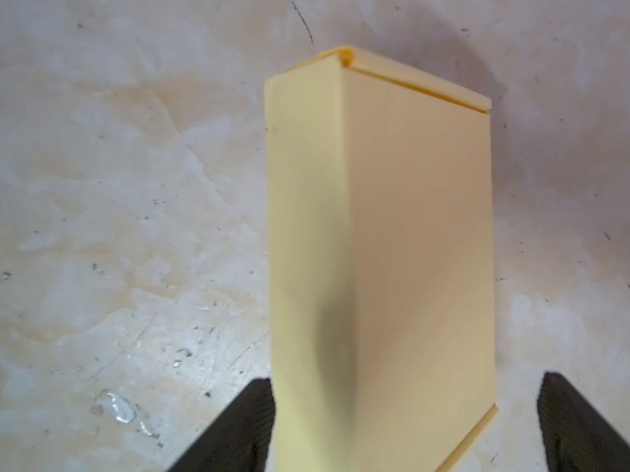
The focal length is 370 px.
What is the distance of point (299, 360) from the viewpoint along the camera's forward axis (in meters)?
0.14

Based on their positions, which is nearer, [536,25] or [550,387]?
[550,387]

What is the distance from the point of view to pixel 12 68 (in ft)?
0.71

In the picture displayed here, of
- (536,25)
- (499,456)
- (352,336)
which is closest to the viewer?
(352,336)

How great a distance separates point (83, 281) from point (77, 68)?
0.10 metres

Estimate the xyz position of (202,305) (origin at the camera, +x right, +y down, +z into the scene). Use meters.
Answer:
(-0.055, 0.033, 0.221)

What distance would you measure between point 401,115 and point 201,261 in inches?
5.45

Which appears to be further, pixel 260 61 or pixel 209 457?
pixel 260 61

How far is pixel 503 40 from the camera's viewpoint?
7.53 inches

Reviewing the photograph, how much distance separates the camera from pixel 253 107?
208 mm

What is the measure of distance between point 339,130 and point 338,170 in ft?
0.04

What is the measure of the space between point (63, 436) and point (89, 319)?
56mm

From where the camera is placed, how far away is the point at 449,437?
0.496ft

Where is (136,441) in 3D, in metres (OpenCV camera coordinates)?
(-0.087, 0.097, 0.231)

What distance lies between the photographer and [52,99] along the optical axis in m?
0.22

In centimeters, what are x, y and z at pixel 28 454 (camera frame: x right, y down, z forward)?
(-13.5, 9.8, 23.5)

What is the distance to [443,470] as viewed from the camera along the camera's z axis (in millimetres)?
149

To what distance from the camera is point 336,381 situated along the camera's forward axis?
122mm

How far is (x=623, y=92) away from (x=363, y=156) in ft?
0.66

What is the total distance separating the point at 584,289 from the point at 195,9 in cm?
27.1

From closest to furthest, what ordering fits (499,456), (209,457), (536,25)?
(209,457) → (536,25) → (499,456)

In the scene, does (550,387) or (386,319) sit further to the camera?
(386,319)

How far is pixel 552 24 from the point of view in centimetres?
18.7
